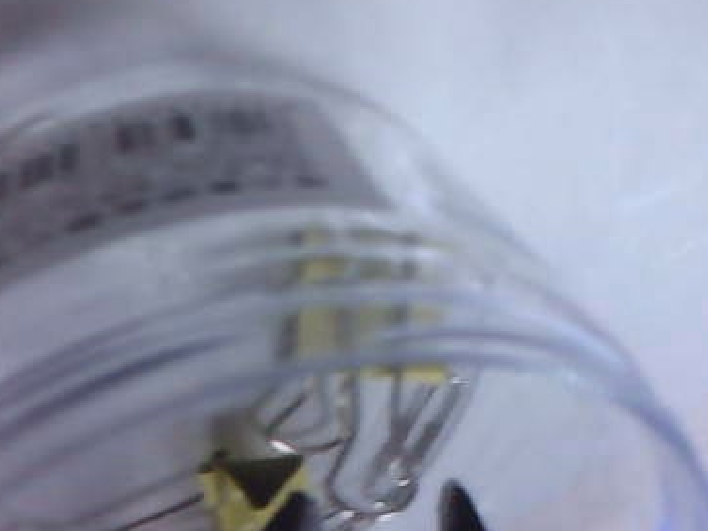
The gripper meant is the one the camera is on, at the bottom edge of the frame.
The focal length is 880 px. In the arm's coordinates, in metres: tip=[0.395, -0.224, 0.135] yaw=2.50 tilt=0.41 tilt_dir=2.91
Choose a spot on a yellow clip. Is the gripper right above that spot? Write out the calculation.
Yellow clip: at (247, 495)
Where the gripper would land: (308, 331)
Offset right in the picture ≈ -0.010 m
Offset up in the picture ≈ -0.025 m
Picture right, in the arm's axes = (cos(yaw), sin(yaw)) = (cos(2.50), sin(2.50)) = (-0.801, 0.598)
Picture up, in the arm's axes = (-sin(yaw), cos(yaw)) = (-0.598, -0.801)
Move = offset right · picture right + offset up · picture up = -0.010 · (-0.801, 0.598) + (-0.025) · (-0.598, -0.801) = (0.023, 0.014) m
New position = tip + move = (0.395, -0.224) + (0.023, 0.014) = (0.418, -0.210) m
Length of the move = √(0.023² + 0.014²) = 0.027 m
Lined up (within 0.02 m)? 0.027 ≥ 0.02, so no
